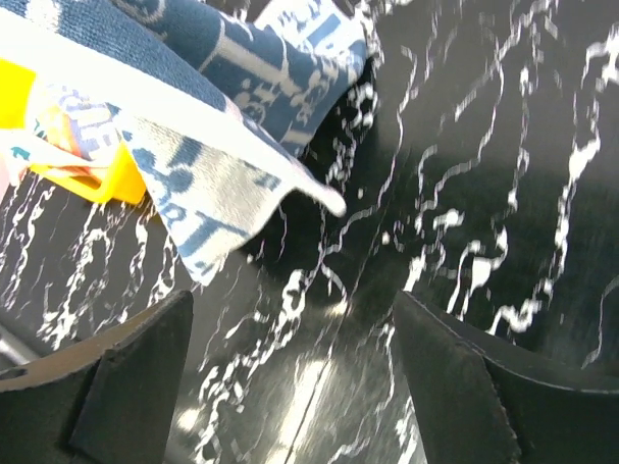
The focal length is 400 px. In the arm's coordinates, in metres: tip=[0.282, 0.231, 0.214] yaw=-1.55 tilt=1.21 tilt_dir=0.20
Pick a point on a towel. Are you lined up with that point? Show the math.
Towel: at (298, 71)
Going straight down, the gripper lands at: (402, 339)
Error right in the picture: about -0.037 m
Error up in the picture: about 0.188 m
Picture right, in the arm's axes = (cos(yaw), sin(yaw)) = (cos(-1.55), sin(-1.55)) = (0.021, -1.000)
Picture up, in the arm's axes = (-sin(yaw), cos(yaw)) = (1.000, 0.021)
Move = error right * picture right + error up * picture up = -0.037 * (0.021, -1.000) + 0.188 * (1.000, 0.021) = (0.187, 0.041) m
Goal = tip + move = (0.282, 0.231) + (0.187, 0.041) = (0.469, 0.272) m
Length of the move = sqrt(0.187^2 + 0.041^2) = 0.191 m
Lined up (within 0.02 m)? 0.191 >= 0.02, so no
